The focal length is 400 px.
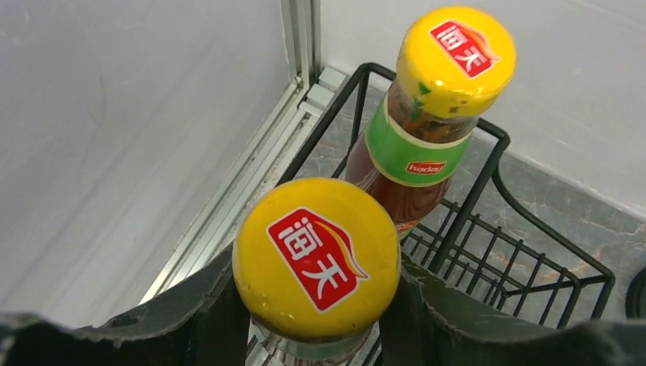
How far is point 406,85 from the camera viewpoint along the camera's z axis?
0.120 m

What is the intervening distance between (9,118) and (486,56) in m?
0.234

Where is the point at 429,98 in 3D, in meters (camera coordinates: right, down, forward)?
(0.031, -0.024, 0.115)

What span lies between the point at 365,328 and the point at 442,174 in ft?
0.293

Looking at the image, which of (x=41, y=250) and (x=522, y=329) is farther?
(x=41, y=250)

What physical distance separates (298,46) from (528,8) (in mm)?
244

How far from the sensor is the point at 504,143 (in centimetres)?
19.7

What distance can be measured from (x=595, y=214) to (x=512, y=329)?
45.9cm

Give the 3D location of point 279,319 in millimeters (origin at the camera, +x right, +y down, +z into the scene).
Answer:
(-9, 30, 85)

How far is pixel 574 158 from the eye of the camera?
42.0 centimetres

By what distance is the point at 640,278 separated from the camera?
40.6 centimetres

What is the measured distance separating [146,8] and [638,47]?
34.5 centimetres

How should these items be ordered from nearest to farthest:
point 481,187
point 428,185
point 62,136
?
point 428,185
point 481,187
point 62,136

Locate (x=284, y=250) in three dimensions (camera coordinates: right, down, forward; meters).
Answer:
(-0.009, 0.015, 0.090)

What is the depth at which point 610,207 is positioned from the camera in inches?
17.29

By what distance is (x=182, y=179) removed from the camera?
16.00 inches

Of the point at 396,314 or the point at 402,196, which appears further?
the point at 402,196

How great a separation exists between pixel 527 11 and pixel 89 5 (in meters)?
0.305

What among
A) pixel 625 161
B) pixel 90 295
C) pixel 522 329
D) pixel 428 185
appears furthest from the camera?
pixel 625 161

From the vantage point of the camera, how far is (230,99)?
1.351 ft

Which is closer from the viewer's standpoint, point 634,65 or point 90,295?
point 634,65

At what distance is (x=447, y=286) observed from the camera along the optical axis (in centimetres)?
9.7

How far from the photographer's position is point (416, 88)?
0.117 metres
